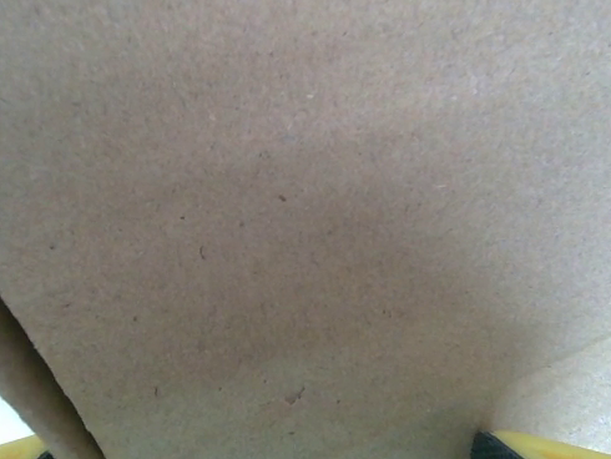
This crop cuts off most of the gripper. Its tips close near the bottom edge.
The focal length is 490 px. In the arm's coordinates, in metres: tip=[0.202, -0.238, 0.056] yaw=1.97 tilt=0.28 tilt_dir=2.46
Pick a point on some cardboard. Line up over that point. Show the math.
Cardboard: at (313, 226)
Spot straight below the gripper: (278, 456)
Error right in the image ≈ 0.001 m
Error up in the image ≈ 0.048 m
Image right, in the arm's axes = (cos(yaw), sin(yaw)) = (cos(1.97), sin(1.97)) = (-0.389, 0.921)
Image up, in the arm's axes = (-sin(yaw), cos(yaw)) = (-0.921, -0.389)
Move = error right × image right + error up × image up = 0.001 × (-0.389, 0.921) + 0.048 × (-0.921, -0.389) = (-0.045, -0.018) m
Goal = tip + move = (0.202, -0.238) + (-0.045, -0.018) = (0.157, -0.256) m
Length of the move = √((-0.045)² + (-0.018)²) = 0.048 m
Already lined up (within 0.02 m)? 0.048 ≥ 0.02, so no
